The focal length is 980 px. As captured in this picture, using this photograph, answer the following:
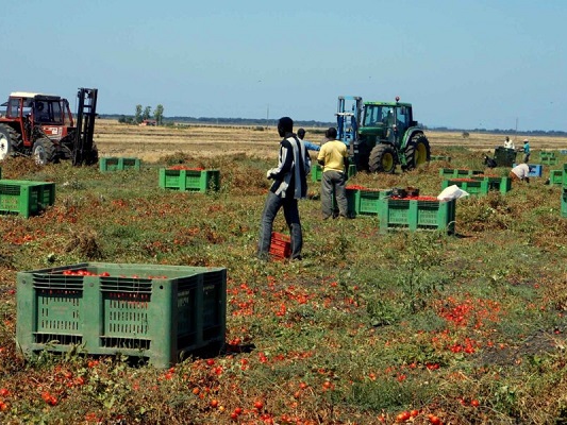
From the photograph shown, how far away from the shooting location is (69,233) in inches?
591

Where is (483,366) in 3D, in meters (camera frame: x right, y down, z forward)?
(1.62, 1.25, 7.97)

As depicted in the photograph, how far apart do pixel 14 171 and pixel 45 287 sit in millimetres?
21338

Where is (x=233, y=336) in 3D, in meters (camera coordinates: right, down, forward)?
(-0.46, 1.14, 9.08)

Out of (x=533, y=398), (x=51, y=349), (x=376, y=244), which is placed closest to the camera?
(x=533, y=398)

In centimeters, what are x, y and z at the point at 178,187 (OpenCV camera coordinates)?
(-268, -64, 2506)

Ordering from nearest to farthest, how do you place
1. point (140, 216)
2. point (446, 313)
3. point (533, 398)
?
point (533, 398) → point (446, 313) → point (140, 216)

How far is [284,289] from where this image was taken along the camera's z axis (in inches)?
459

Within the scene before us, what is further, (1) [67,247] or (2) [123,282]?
(1) [67,247]

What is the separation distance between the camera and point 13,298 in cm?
1064

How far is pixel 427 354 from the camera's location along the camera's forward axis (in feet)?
26.9

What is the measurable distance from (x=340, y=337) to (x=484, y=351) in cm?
135

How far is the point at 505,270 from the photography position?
13.2 m

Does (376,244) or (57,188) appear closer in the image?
(376,244)

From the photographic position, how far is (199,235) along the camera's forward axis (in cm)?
1611

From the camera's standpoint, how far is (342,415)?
668cm

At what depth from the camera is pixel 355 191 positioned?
19485 mm

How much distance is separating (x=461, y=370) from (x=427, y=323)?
1.94 meters

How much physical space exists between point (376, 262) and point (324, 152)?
5.27m

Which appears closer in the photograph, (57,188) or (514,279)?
(514,279)

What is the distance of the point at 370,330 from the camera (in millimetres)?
9507

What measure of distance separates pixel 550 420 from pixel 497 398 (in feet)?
1.41

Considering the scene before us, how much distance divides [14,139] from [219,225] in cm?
1657
